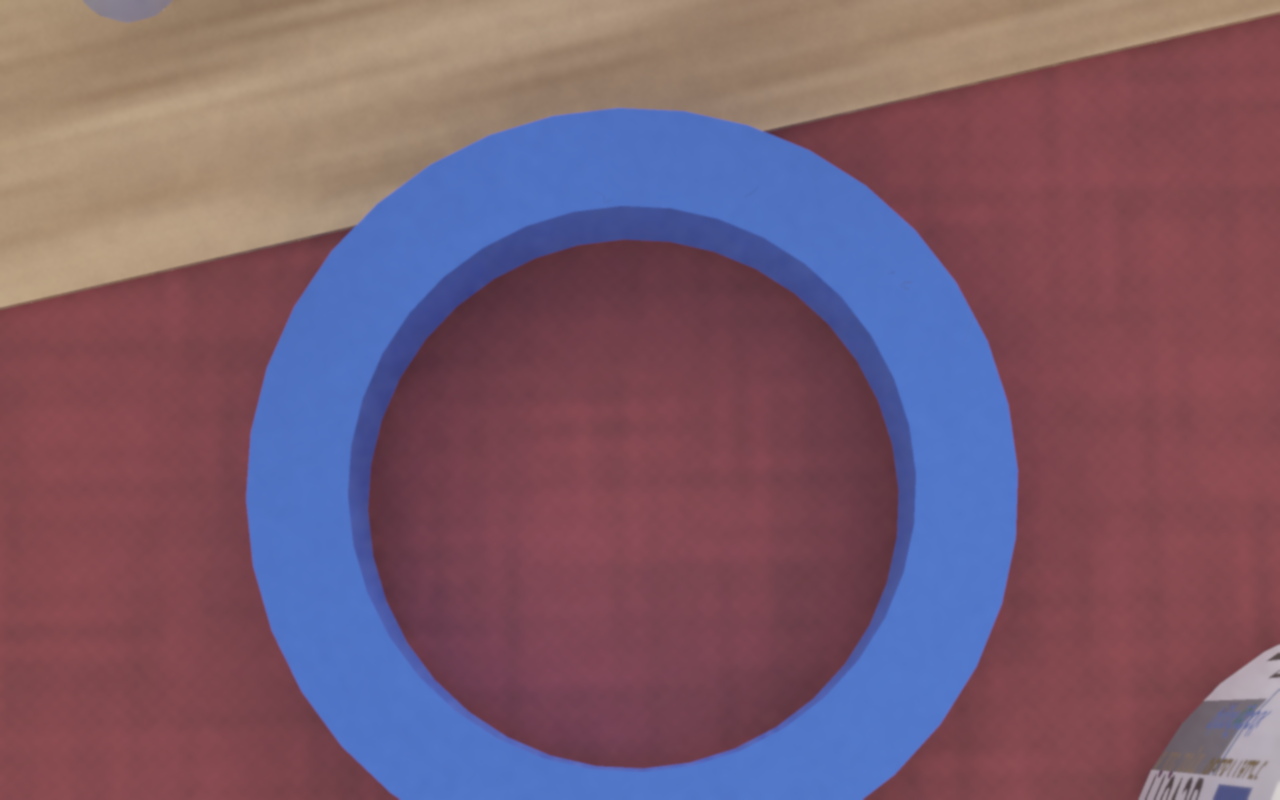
Given 500 millimeters, is the spot at pixel x=591, y=427 nearer the camera than that? Answer yes or no.
Yes.
Need depth of the spot at pixel x=867, y=234 from the camera. [mm]
342 millimeters.
What distance is there between the spot at pixel x=134, y=7 and the spot at pixel x=867, y=234? [mm]
101 millimeters.
Along the viewing direction, how far away is the spot at pixel x=134, y=7? [mm]
320 millimeters.
Estimate depth: the spot at pixel x=312, y=546. [mm]
337 millimeters.
How much distance lies between the spot at pixel x=312, y=546 and the spot at pixel x=291, y=621, point to point? [mm]
10 millimeters.
